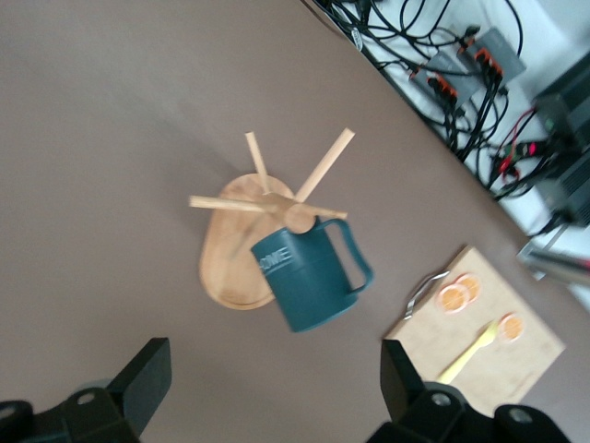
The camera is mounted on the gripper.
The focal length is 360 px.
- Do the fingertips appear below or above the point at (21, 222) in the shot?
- The fingertips appear below the point at (21, 222) in the shot.
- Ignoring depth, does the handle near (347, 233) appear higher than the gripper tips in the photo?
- Yes.
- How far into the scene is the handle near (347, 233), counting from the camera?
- The handle near (347, 233) sits about 36.8 cm away.
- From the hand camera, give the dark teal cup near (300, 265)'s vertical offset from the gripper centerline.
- 1.0 cm up relative to the gripper axis.
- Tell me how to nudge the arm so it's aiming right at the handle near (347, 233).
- 6.1 cm right and 3.6 cm up in the gripper frame.
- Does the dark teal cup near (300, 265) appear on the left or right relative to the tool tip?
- Hmm, right.
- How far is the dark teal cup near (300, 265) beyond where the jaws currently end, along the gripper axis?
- I'd say 17.3 cm.
